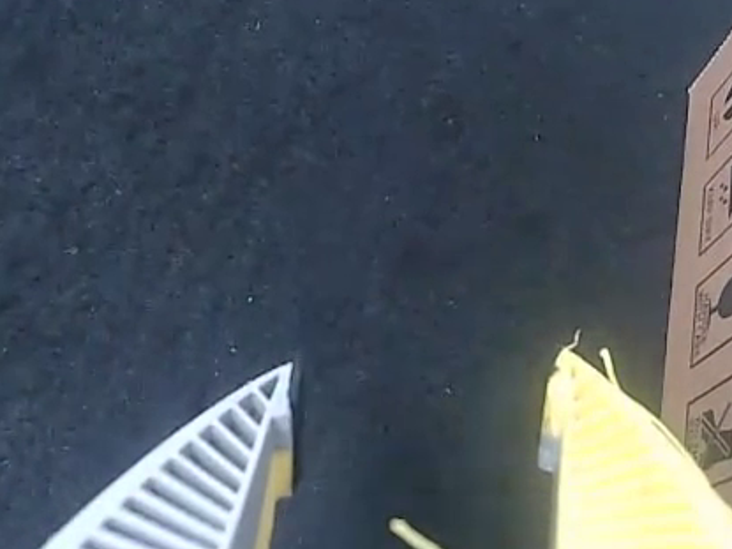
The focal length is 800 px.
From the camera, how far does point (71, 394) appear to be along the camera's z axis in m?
0.181

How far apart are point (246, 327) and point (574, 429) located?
3.85 inches

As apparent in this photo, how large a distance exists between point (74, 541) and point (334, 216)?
13.0 centimetres

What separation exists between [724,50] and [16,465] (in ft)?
0.676

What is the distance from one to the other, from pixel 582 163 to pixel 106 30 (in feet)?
0.457

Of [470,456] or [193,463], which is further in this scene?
[470,456]

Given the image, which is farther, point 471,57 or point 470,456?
point 471,57

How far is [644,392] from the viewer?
0.201 meters

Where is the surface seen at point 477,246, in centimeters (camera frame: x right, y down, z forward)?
(3.0, -0.8, 21.3)

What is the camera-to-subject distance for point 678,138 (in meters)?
0.239

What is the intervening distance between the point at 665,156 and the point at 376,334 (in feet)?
0.350

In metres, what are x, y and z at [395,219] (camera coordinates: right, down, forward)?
(0.008, -0.015, 0.213)

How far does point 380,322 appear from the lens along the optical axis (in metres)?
0.199

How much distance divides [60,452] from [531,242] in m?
0.126

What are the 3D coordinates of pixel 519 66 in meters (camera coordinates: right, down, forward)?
(0.047, -0.063, 0.242)

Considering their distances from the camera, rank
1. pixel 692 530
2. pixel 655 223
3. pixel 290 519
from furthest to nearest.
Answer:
pixel 655 223
pixel 290 519
pixel 692 530

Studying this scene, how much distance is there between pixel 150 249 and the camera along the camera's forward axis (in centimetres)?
19.9

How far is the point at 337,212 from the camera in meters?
0.211

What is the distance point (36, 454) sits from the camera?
175 mm

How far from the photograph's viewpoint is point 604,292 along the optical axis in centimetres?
21.2

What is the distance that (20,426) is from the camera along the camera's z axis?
177 millimetres

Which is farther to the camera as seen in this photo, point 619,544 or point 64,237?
point 64,237

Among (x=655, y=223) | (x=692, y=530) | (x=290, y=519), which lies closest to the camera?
(x=692, y=530)
